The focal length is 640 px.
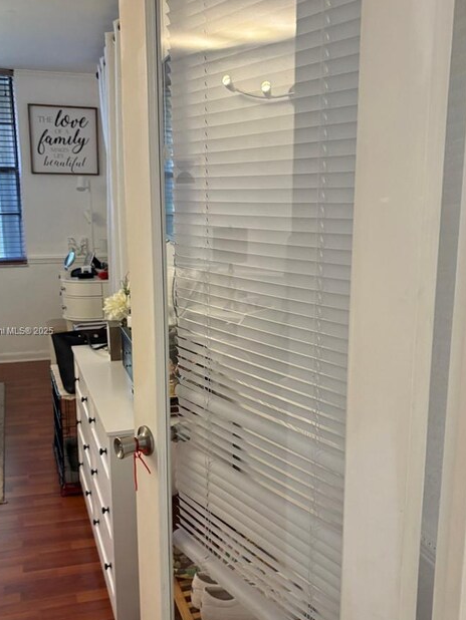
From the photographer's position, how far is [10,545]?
8.80 feet

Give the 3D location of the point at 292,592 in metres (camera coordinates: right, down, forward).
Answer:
(0.09, 0.43, 0.96)

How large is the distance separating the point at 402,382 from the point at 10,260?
209 inches

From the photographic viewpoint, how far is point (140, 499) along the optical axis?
4.33ft

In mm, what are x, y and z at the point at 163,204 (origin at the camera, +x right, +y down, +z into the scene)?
(-125, -190, 1159)

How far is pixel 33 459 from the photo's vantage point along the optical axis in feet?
11.6

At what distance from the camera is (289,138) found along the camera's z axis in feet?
2.90

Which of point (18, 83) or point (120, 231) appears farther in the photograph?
point (18, 83)

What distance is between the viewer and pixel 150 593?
4.31 feet

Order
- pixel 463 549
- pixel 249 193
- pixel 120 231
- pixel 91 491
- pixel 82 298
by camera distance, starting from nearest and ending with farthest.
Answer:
pixel 463 549, pixel 249 193, pixel 91 491, pixel 120 231, pixel 82 298

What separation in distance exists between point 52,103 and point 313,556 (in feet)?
16.9

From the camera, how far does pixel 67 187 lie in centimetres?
551

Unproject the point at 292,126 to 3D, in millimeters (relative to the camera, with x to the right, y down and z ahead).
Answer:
(82, -249, 879)

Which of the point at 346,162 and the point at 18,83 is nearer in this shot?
the point at 346,162

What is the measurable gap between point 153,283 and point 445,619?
0.73 m

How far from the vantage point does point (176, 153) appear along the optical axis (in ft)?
3.74

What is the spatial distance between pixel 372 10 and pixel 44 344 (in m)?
5.37

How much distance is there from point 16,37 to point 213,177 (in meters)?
3.89

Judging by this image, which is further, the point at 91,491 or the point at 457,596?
the point at 91,491

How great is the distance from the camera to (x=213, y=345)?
1.12 meters

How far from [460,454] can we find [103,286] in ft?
13.9

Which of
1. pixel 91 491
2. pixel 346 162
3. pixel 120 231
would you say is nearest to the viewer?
pixel 346 162

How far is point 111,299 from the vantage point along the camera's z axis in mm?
2455
